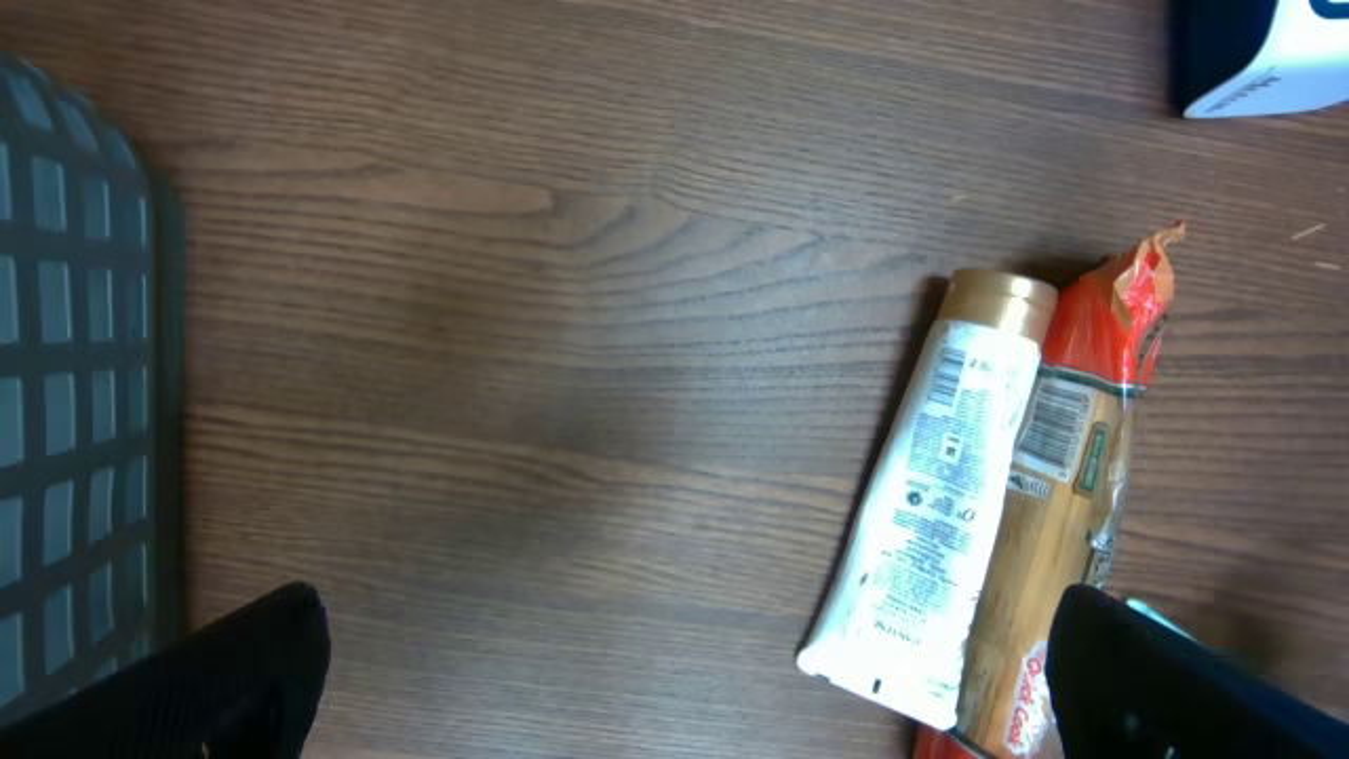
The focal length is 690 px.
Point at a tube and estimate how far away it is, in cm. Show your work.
Pixel: (882, 650)
Edge pixels: (871, 701), (1041, 283)
Span in the image = √((1041 - 871)² + (701 - 283)²) = 451 px
Actual span ≈ 21.3 cm
Distance from the camera = focal length · actual span / span in the image = 690 · 21.3 / 451 = 32.6 cm
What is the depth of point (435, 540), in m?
0.332
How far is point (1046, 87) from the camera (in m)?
0.341
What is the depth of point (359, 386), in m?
0.324
